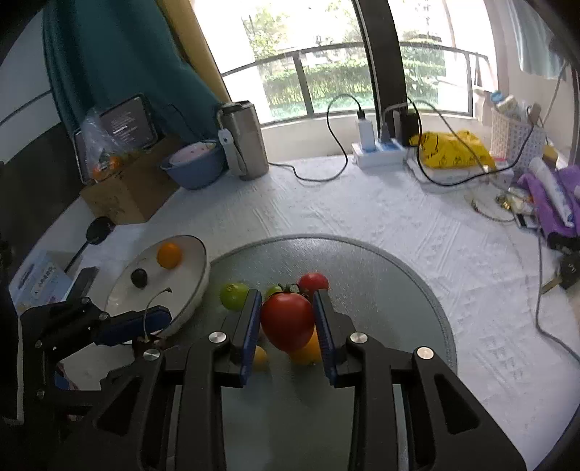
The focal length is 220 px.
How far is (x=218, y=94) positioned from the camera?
1.288 feet

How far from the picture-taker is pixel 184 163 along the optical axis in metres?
0.407

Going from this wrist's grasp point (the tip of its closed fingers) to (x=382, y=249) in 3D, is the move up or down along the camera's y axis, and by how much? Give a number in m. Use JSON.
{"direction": "up", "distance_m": 0.023}

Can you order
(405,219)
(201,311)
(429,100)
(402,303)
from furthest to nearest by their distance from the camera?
(429,100)
(405,219)
(201,311)
(402,303)

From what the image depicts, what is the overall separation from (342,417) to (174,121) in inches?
28.13

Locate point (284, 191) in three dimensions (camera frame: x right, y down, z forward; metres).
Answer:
(-0.004, -0.079, 0.382)

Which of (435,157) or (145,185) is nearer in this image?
(435,157)

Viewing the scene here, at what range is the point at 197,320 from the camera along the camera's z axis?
0.215 meters

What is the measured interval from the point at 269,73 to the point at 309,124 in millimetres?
589

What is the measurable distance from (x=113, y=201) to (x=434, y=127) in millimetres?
2113

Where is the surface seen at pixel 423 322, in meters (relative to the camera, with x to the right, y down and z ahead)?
(0.117, 0.073, 0.154)

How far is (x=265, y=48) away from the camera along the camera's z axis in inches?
53.34

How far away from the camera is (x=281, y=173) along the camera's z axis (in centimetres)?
43.8

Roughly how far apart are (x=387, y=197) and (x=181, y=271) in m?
0.306

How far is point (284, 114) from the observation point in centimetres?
176.3

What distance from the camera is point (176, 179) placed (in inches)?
17.73

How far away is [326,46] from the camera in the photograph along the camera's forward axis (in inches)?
49.86

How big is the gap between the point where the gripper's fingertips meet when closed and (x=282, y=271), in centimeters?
11.5

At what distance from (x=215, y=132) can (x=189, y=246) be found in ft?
0.982

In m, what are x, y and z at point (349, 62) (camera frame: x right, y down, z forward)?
(0.502, -1.386, 1.326)

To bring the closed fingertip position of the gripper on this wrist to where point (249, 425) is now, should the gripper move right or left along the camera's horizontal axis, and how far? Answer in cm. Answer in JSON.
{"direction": "left", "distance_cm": 3.0}

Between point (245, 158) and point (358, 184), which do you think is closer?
point (358, 184)

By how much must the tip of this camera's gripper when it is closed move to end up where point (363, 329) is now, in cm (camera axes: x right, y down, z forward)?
(6.3, 4.2, 4.0)

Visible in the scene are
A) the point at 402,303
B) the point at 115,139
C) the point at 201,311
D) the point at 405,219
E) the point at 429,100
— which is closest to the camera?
the point at 402,303

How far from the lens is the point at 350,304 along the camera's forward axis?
191mm

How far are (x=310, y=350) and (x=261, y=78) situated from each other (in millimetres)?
2033

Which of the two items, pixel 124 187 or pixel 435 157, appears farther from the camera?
pixel 124 187
